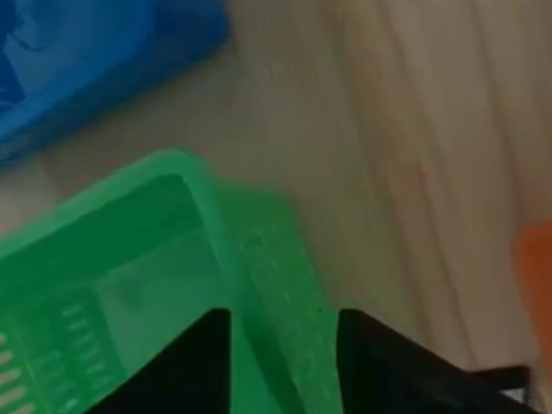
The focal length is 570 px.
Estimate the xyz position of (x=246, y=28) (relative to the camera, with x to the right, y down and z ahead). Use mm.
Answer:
(-15, -90, 291)

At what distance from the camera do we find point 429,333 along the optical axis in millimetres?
272

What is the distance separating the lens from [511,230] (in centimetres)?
25.3

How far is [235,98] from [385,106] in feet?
0.257

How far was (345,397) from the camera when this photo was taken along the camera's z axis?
10.0 centimetres

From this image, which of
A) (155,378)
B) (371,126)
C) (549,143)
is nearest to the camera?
(155,378)

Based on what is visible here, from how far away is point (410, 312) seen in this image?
0.275 metres

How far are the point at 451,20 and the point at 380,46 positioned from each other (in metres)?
0.032

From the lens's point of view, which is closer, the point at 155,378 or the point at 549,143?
the point at 155,378

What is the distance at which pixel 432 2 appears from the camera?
0.834 ft

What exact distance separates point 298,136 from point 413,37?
0.070 metres

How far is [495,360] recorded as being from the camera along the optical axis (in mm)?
262

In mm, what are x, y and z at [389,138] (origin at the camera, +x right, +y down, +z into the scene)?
(52, -32, 269)

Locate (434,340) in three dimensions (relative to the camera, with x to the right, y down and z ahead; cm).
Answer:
(7.6, 6.4, 27.2)

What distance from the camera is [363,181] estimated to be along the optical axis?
0.276 metres

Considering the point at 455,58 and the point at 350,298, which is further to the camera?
the point at 350,298

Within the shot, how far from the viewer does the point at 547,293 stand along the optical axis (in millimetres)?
247

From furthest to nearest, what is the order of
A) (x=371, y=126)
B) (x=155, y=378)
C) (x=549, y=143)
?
(x=371, y=126) → (x=549, y=143) → (x=155, y=378)

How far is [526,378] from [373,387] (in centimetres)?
20.3

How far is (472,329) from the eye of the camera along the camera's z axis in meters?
0.264

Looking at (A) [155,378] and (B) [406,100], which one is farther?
(B) [406,100]

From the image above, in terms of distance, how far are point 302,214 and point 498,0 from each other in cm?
12.8
